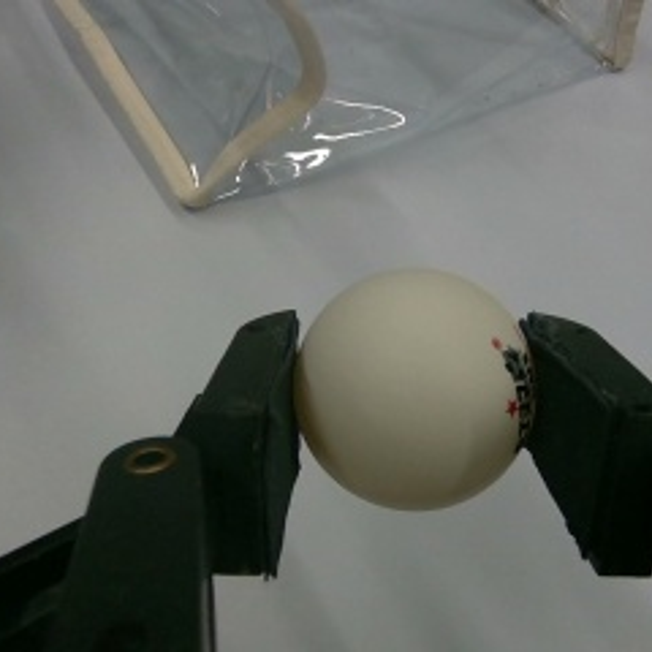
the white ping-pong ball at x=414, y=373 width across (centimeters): 3.1
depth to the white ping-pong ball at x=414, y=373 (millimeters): 70
